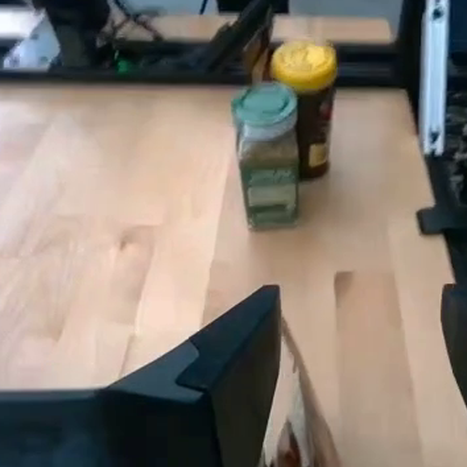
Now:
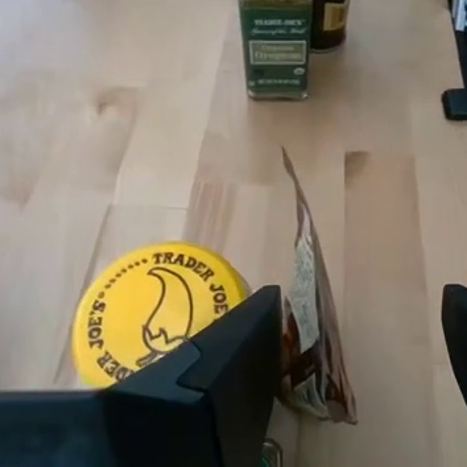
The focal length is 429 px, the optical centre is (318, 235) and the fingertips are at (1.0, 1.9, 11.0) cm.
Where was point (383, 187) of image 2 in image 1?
[369, 303]
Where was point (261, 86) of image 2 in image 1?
[259, 219]
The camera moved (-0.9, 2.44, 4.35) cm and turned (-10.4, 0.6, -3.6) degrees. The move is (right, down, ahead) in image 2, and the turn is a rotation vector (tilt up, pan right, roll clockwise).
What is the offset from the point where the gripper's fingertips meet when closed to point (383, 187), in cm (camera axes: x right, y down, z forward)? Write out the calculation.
In image 1: (369, 303)
Lens distortion: small
Corrected for the turn = (369, 303) rotated by (10.4, -0.6, 3.6) degrees = (362, 227)
Disparity in y = 227 − 187 = 40 px
Pixels from centre = 227 − 235 = -8 px
Depth = (focal length × move down − pixels from centre × move ahead) / disparity = (429 × 2.44 − (-8) × 4.35) / 40 = (1046.76 − (-34.8)) / 40 = 1081.56 / 40 = 27.0 cm
Right of the camera = (x − centre x) × depth / focal length = (383 − 318) × 27.0 / 429 = 4.1 cm
Down from the camera = (y − centre y) × depth / focal length = (187 − 235) × 27.0 / 429 = -3.0 cm
Offset = (right, down, depth) − fingertips = (4.1, -3.0, 27.0) − (1.0, 1.9, 11.0) = (3.1, -4.9, 16.0) cm
Would closing now pinch that exact spot? no
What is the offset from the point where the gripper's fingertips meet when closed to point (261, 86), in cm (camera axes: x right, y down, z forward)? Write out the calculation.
In image 1: (259, 219)
Lens distortion: small
Corrected for the turn = (259, 219) rotated by (10.4, -0.6, 3.6) degrees = (257, 136)
Disparity in y = 136 − 86 = 50 px
Pixels from centre = 136 − 235 = -99 px
Depth = (focal length × move down − pixels from centre × move ahead) / disparity = (429 × 2.44 − (-99) × 4.35) / 50 = (1046.76 − (-430.65)) / 50 = 1477.41 / 50 = 29.5 cm
Right of the camera = (x − centre x) × depth / focal length = (261 − 318) × 29.5 / 429 = -3.9 cm
Down from the camera = (y − centre y) × depth / focal length = (86 − 235) × 29.5 / 429 = -10.2 cm
Offset = (right, down, depth) − fingertips = (-3.9, -10.2, 29.5) − (1.0, 1.9, 11.0) = (-4.9, -12.1, 18.5) cm
Would closing now pinch that exact spot? no
